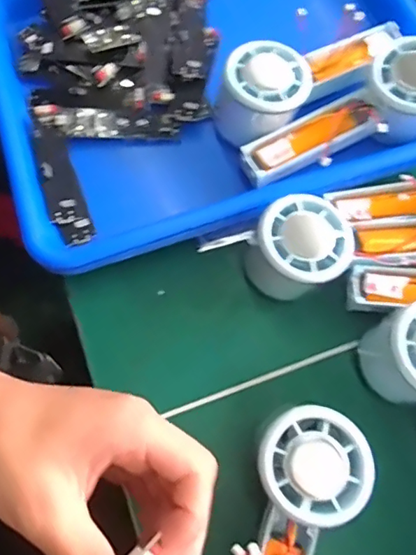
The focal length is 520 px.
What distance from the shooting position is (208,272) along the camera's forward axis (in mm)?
384

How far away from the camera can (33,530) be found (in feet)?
0.760

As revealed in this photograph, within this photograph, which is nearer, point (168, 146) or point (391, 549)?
point (391, 549)

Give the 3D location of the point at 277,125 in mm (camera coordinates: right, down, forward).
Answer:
(48, -107, 360)

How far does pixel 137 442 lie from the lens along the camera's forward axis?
242 millimetres

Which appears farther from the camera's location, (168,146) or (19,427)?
(168,146)

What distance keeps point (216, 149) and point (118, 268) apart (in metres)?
0.117

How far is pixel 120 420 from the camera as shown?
9.62 inches

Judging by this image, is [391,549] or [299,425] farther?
[391,549]

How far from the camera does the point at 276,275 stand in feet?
1.253

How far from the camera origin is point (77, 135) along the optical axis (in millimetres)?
378

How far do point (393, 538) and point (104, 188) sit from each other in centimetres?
29.1

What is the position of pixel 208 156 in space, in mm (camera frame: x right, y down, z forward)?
(0, -93, 394)

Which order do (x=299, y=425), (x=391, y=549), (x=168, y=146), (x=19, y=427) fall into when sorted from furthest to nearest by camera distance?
(x=168, y=146) > (x=391, y=549) > (x=299, y=425) > (x=19, y=427)

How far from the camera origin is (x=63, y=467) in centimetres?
23.9

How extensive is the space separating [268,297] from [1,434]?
0.205 metres

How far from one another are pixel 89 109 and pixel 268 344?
0.717 feet

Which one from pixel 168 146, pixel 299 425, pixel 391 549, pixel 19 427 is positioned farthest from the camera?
pixel 168 146

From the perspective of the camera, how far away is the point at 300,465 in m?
0.298

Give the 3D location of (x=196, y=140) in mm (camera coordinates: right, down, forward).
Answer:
(-9, -107, 396)

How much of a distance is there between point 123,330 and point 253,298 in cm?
9.5

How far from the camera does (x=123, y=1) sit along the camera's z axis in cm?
40.5

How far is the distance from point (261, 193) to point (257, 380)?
0.412 feet
